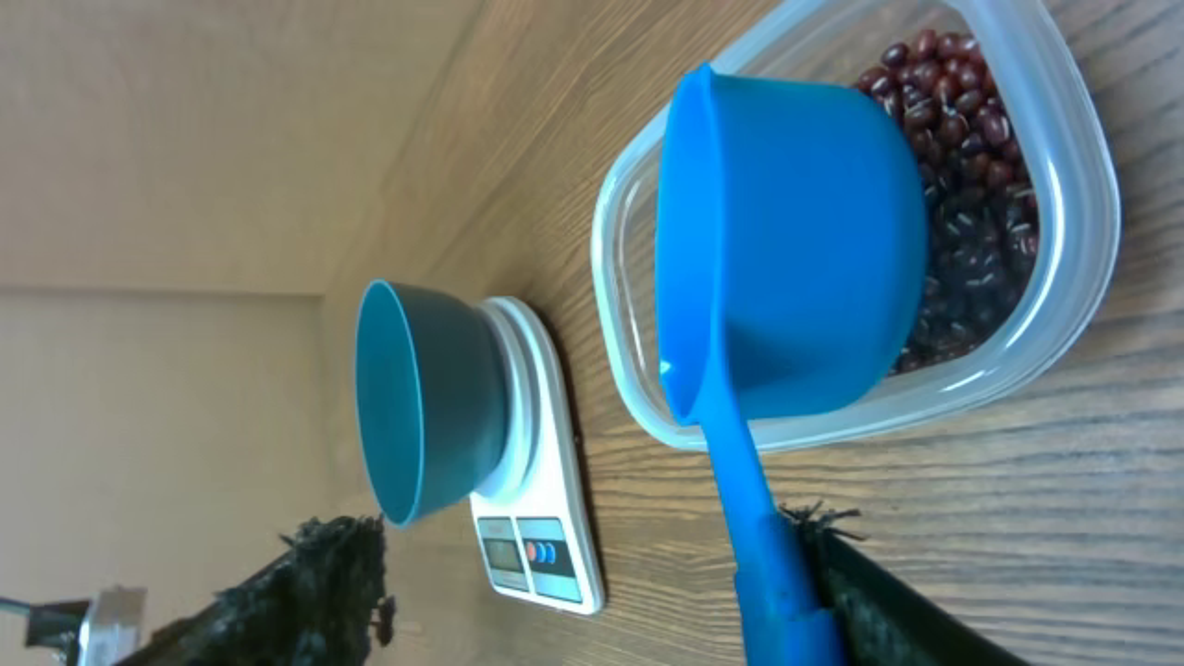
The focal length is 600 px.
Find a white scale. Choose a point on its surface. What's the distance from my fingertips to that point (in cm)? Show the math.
Where the fingertips would meet: pixel (585, 550), depth ≈ 9.5 cm
White scale: pixel (531, 526), depth ≈ 41.2 cm
Ahead = object depth - fingertip depth = 41.2 - 9.5 = 31.7 cm
Right of the fingertips ≈ -3.8 cm
Down from the fingertips ≈ 10.0 cm
Distance = √(ahead² + right² + down²) = √(31.7² + (-3.8)² + 10.0²) = 33.5 cm
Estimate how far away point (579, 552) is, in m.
0.370
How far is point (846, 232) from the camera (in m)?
0.124
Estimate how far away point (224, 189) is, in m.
0.723
